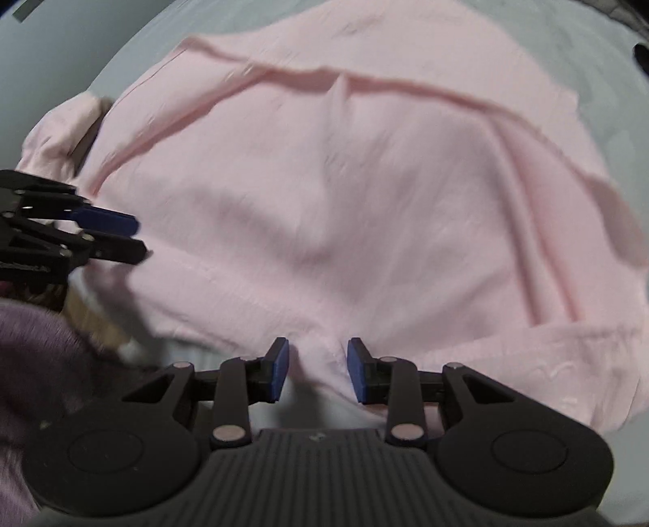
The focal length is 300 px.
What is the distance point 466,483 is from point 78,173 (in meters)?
0.558

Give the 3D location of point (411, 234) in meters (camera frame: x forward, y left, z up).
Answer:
(0.129, -0.040, 0.016)

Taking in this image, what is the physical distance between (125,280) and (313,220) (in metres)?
0.158

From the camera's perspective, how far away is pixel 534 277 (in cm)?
10.9

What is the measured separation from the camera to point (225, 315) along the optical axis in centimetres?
16.5

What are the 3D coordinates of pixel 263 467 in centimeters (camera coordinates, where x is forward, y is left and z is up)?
(4.7, 1.0, -3.5)

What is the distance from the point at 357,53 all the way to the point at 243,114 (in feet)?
0.281

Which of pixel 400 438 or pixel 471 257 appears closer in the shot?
pixel 400 438

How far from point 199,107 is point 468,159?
7.29 inches

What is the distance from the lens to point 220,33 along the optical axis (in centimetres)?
35.0

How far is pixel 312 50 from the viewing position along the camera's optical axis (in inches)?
6.08

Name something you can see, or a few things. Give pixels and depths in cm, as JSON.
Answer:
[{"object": "hem", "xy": [321, 353], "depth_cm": 14.4}]

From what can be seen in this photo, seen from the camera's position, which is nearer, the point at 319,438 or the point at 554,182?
the point at 319,438

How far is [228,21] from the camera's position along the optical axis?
1.185 ft

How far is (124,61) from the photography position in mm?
495

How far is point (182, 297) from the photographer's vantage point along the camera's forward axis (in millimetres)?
176

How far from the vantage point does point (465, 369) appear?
86mm

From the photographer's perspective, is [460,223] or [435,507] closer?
[435,507]
